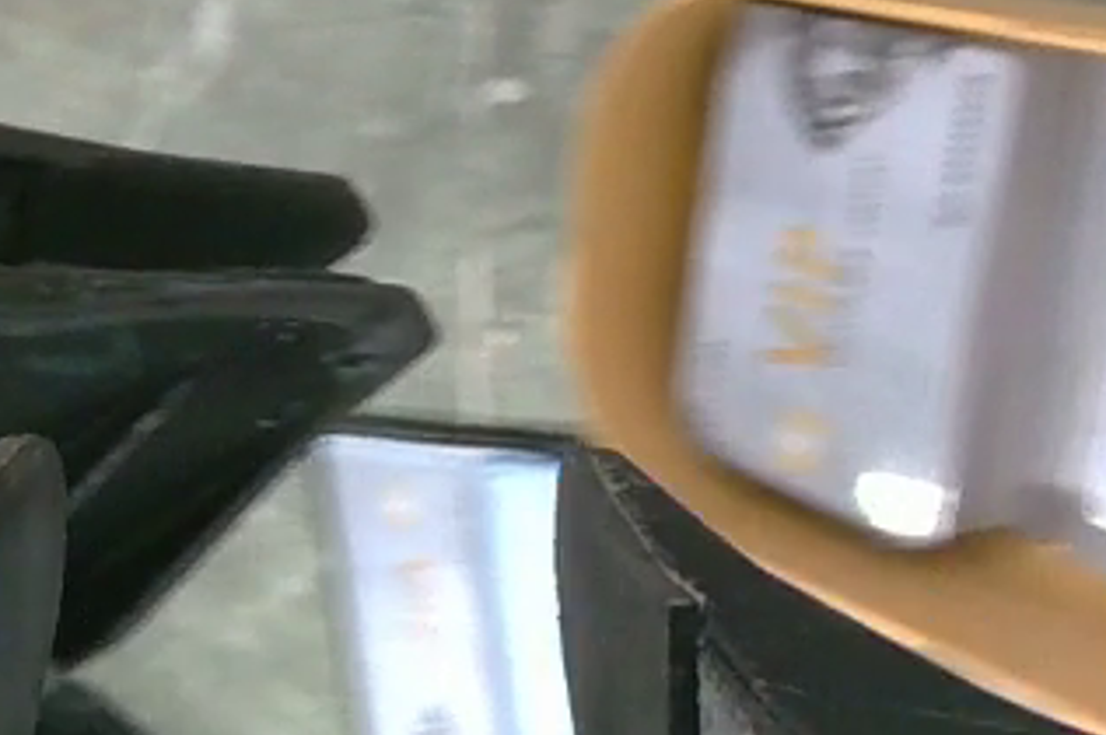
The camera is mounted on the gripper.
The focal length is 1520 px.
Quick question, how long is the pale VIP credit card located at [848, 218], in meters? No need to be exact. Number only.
0.09
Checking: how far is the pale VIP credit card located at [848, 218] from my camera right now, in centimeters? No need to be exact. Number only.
26
